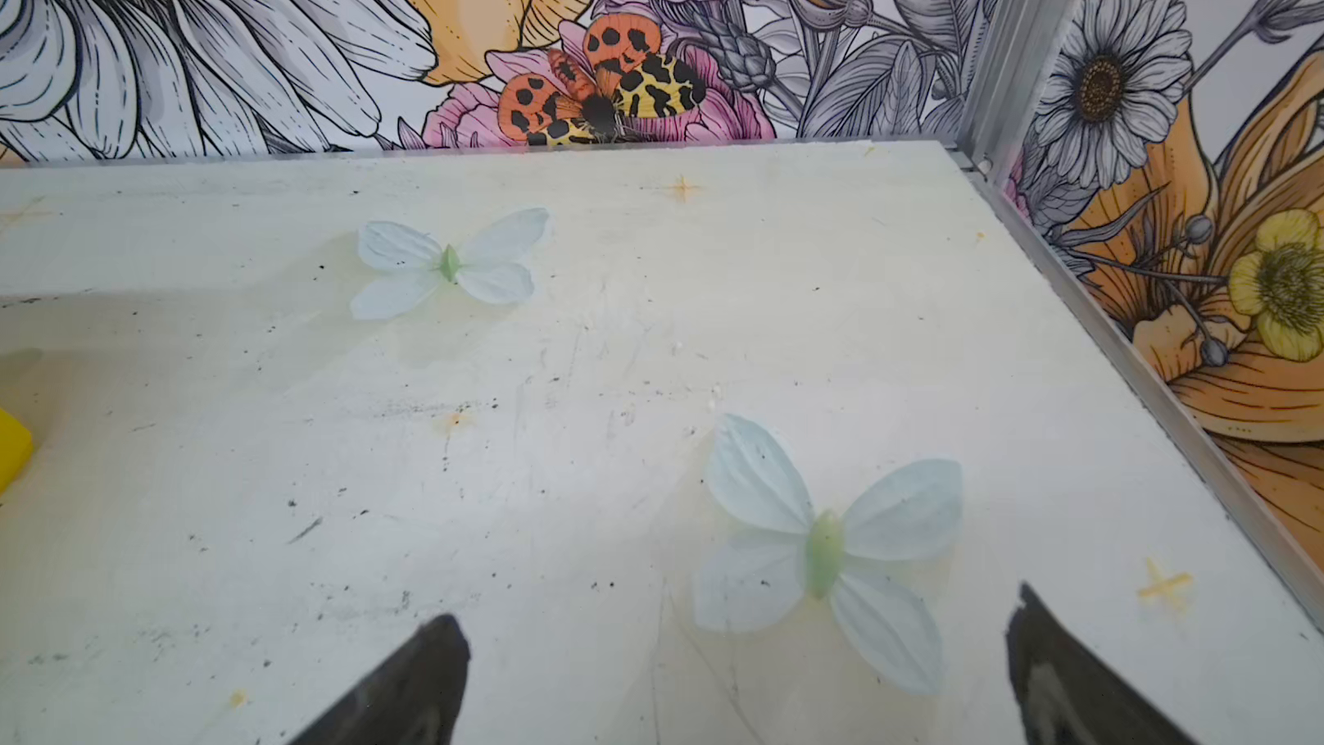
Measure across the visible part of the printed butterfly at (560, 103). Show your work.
Physical span ≈ 13.4 cm
Edge pixels: (503, 131), (663, 54)
Span in the image = √((663 - 503)² + (131 - 54)²) = 178 px
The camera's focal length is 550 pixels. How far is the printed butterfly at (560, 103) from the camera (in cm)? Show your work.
Distance = focal length × physical span / span in the image = 550 × 13.4 / 178 = 41.4 cm
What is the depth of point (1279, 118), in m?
0.26
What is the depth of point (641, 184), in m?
0.36
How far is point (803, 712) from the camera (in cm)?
16.9
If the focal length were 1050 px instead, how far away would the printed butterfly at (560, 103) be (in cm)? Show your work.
Distance = focal length × physical span / span in the image = 1050 × 13.4 / 178 = 79.0 cm
